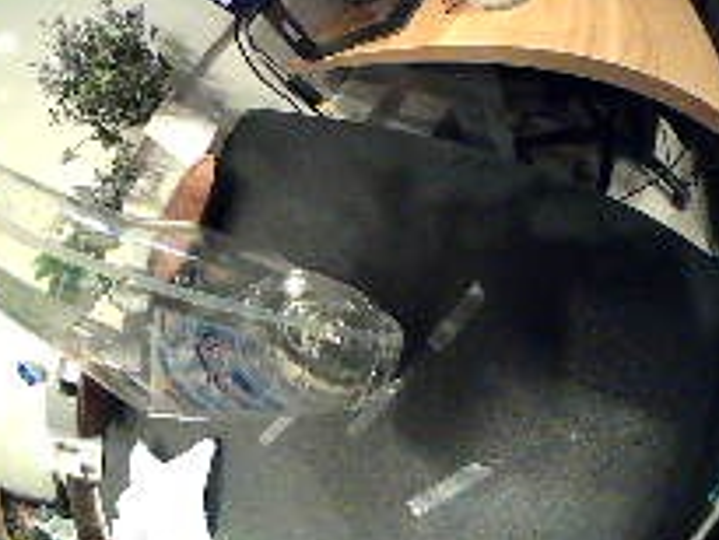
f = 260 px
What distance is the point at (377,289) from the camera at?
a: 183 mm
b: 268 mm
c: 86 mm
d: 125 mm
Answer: a
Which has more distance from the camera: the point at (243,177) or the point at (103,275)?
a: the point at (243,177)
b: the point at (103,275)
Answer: a
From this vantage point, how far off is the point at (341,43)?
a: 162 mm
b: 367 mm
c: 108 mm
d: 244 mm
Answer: b
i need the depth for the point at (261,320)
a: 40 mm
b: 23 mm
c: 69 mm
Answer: c
